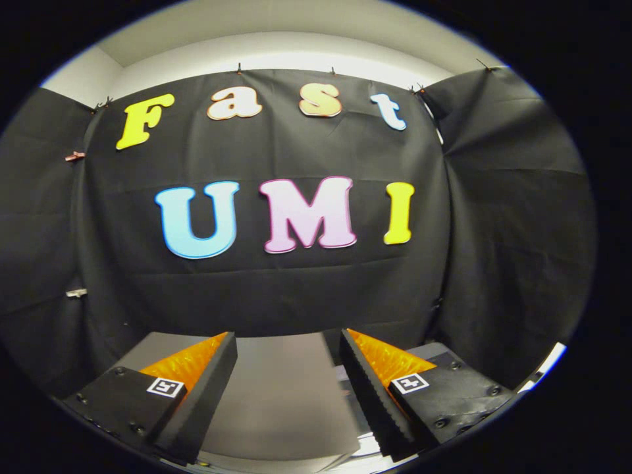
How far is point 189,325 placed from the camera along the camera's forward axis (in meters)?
0.689

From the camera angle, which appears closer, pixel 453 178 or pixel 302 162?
pixel 302 162

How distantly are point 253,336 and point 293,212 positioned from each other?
61.2 centimetres

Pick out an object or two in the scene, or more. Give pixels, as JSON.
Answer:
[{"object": "bright strip", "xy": [546, 365]}, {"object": "faint reddish detail", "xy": [345, 388]}]

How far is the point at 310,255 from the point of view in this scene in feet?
2.650

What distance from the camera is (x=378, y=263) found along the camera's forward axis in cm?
87.2

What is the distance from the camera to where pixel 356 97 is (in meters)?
0.821

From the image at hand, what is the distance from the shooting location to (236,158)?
70.5 cm

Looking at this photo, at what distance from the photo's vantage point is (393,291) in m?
0.898

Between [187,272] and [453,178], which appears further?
[453,178]

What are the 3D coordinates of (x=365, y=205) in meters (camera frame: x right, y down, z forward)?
(0.203, -0.146, 0.845)

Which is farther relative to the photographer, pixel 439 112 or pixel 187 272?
pixel 439 112

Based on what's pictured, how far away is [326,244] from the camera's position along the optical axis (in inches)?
32.22

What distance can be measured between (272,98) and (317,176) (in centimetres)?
46.5

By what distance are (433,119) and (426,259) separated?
977 mm

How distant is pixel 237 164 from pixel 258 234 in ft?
1.022

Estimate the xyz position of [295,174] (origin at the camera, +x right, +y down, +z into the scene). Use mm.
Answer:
(-71, -271, 772)

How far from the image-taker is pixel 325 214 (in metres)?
0.808
